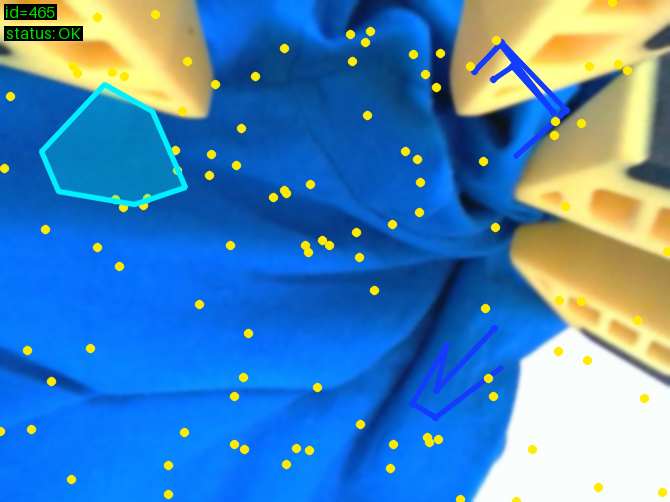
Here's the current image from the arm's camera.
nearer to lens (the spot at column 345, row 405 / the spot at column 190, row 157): the spot at column 190, row 157
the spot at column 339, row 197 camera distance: 0.12 metres
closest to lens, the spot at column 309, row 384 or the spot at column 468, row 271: the spot at column 309, row 384
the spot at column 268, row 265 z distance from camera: 0.12 metres
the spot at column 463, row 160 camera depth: 0.12 metres
